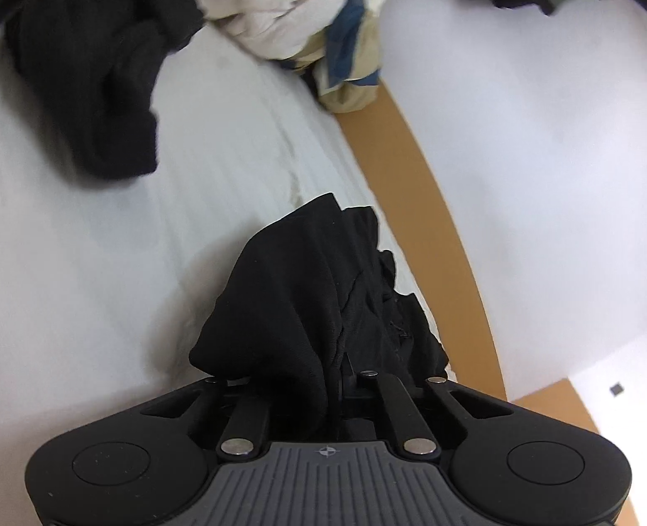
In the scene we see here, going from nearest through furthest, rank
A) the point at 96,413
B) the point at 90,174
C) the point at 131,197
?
1. the point at 96,413
2. the point at 90,174
3. the point at 131,197

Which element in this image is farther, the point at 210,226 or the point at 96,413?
the point at 210,226

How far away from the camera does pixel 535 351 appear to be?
3.560ft

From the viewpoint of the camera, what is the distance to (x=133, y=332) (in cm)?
11.4

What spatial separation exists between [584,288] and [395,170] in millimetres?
948

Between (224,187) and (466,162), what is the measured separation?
0.981 metres

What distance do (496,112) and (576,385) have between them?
124.6 cm

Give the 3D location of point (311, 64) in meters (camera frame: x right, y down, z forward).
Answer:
(-0.037, -0.589, 0.784)

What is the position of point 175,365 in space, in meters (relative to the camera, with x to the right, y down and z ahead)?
(-0.070, 0.047, 0.128)

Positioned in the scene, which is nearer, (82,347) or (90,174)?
(82,347)

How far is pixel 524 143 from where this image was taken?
2.944ft

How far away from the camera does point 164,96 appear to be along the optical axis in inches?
7.81

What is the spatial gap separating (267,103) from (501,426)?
0.464 m

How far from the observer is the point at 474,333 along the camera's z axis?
1080mm

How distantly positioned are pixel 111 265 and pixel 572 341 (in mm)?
1565

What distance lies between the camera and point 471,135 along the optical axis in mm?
938

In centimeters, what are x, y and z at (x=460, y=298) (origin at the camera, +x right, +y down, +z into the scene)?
(50.2, 12.7, 105.9)

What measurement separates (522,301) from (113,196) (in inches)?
51.02

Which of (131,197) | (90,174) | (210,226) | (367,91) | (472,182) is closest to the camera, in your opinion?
(90,174)

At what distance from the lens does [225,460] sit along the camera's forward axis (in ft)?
0.175

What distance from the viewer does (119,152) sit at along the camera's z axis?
0.109m

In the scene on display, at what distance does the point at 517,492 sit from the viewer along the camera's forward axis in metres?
0.037

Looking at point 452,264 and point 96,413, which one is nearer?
point 96,413
